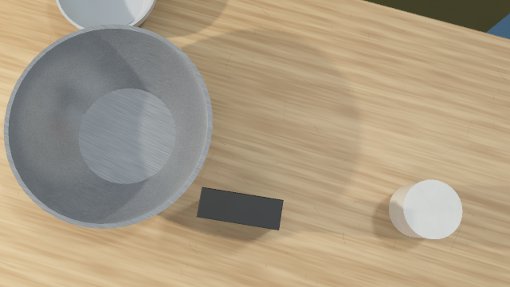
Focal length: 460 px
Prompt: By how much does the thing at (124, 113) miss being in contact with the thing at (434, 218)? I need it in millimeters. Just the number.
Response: 190

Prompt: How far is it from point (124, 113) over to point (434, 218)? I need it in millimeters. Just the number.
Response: 329

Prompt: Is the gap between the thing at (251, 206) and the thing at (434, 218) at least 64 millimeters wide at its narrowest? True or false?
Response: True.

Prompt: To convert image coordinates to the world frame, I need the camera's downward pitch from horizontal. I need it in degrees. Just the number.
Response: 81

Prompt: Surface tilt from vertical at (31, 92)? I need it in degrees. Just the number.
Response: 22

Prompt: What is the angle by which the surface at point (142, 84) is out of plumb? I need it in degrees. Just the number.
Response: 46

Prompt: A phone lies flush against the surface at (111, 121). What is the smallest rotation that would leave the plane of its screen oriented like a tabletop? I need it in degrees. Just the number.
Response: 0

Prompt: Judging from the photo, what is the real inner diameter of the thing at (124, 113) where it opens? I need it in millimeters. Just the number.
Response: 184

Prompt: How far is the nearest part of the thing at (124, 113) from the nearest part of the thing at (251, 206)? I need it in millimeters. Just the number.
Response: 13

